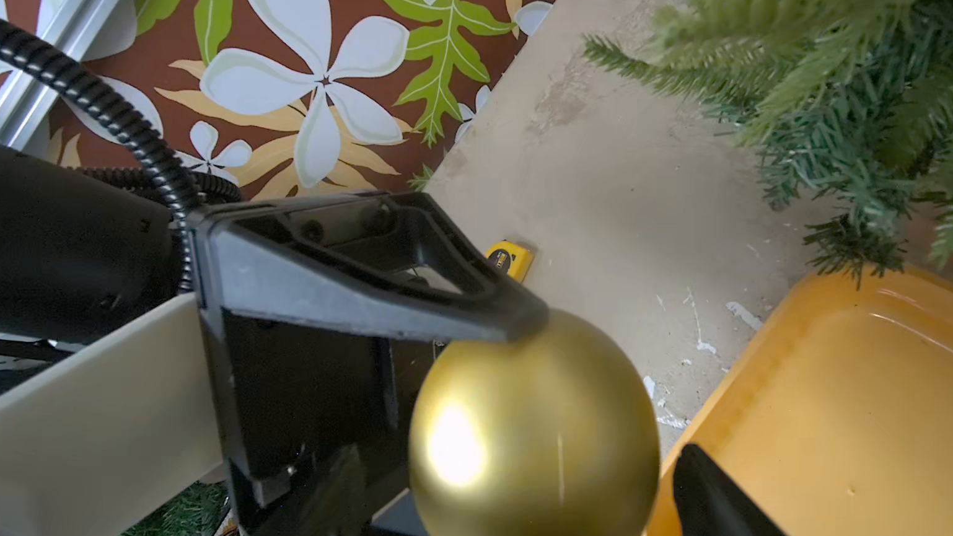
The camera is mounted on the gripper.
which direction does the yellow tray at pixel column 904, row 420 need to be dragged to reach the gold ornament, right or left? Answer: left
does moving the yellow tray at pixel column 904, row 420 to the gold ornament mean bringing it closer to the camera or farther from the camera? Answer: closer
